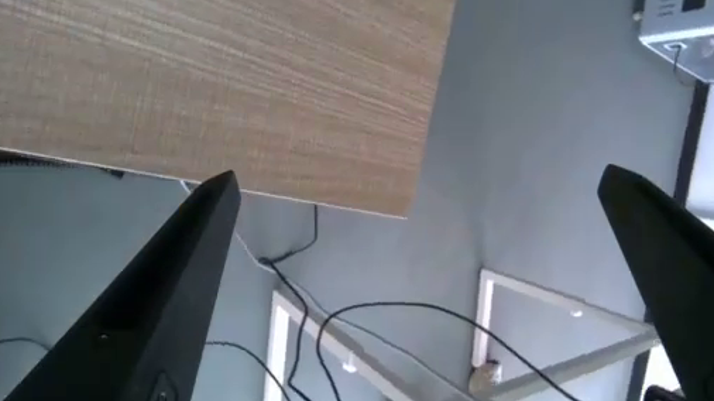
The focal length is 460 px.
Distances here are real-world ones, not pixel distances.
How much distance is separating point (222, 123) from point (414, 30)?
0.493 feet

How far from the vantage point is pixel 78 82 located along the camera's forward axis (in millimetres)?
227

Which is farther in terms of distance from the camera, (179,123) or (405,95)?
(405,95)

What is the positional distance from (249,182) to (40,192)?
2.393 ft

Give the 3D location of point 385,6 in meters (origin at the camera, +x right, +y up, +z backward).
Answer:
(0.020, 0.129, -0.309)

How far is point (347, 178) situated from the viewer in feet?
1.04

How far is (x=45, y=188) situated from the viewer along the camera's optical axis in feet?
2.72

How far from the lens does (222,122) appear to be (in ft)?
0.87

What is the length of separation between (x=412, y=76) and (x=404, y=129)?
0.123ft

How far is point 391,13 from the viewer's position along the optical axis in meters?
0.31

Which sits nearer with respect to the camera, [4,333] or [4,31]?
[4,31]

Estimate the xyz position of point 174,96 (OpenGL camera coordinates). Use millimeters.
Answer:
(-96, 55, -250)

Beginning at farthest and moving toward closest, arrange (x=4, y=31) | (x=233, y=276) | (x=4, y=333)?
(x=233, y=276), (x=4, y=333), (x=4, y=31)

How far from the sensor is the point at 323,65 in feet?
0.96

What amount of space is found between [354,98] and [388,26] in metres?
0.06

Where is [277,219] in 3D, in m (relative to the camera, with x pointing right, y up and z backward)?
(-0.185, -0.045, -1.099)

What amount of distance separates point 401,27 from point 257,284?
0.89 m

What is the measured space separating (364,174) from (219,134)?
0.338 feet

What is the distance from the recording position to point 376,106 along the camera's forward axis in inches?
12.53

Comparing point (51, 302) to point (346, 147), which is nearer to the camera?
point (346, 147)

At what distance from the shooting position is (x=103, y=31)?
0.750 ft

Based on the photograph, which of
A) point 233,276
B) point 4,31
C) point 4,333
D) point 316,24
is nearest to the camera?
point 4,31

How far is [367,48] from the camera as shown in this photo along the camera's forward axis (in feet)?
1.01
